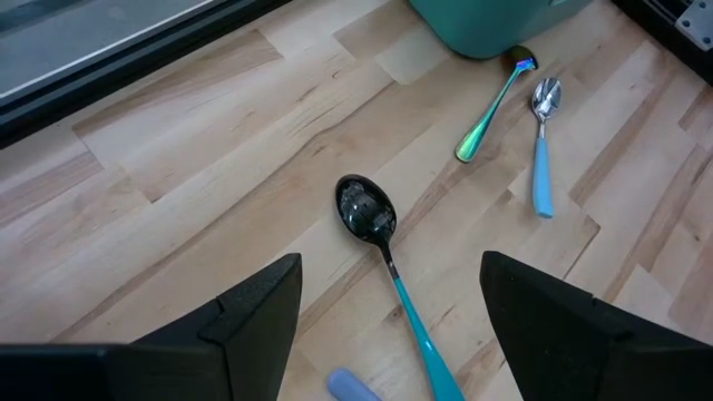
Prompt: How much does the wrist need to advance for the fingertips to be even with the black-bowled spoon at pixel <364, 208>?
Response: That'd be 16.2 cm.

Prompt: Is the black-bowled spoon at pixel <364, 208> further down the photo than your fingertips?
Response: No.

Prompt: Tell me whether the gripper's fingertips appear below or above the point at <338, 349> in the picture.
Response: In the picture, the gripper's fingertips are above the point at <338, 349>.

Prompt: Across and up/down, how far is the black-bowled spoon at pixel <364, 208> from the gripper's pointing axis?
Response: Move the gripper 0.7 cm to the left and 4.3 cm down.

